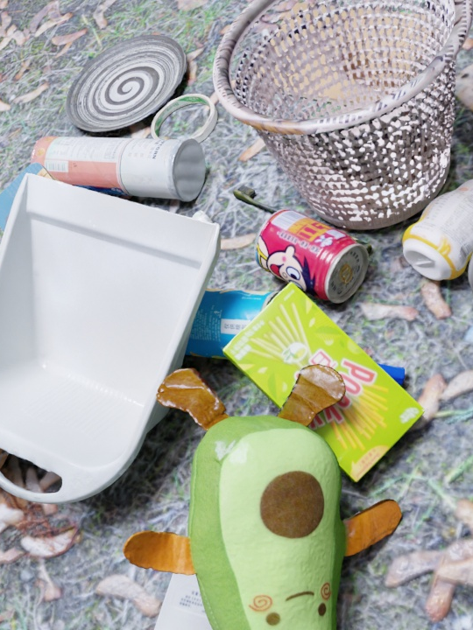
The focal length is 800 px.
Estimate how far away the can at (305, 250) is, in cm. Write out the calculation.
Opposite edges: (259, 232), (364, 280)
Actual span across the line of sight ≈ 11.1 cm
Span in pixels = sqrt((364 - 259)^2 + (280 - 232)^2) = 115 px
Depth = focal length * actual span / span in pixels = 800 * 11.1 / 115 = 77.2 cm
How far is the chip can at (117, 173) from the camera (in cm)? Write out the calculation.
Opposite edges: (31, 161), (205, 165)
Actual span across the line of sight ≈ 20.8 cm
Span in pixels = sqrt((205 - 31)^2 + (165 - 161)^2) = 174 px
Depth = focal length * actual span / span in pixels = 800 * 20.8 / 174 = 95.6 cm
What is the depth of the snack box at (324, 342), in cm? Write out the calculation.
Opposite edges: (256, 315), (391, 448)
Actual span across the line of sight ≈ 16.0 cm
Span in pixels = sqrt((391 - 256)^2 + (448 - 315)^2) = 190 px
Depth = focal length * actual span / span in pixels = 800 * 16.0 / 190 = 67.4 cm
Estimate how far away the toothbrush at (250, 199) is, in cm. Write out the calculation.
Opposite edges: (234, 189), (372, 250)
Actual span across the line of sight ≈ 15.9 cm
Span in pixels = sqrt((372 - 234)^2 + (250 - 189)^2) = 151 px
Depth = focal length * actual span / span in pixels = 800 * 15.9 / 151 = 84.2 cm
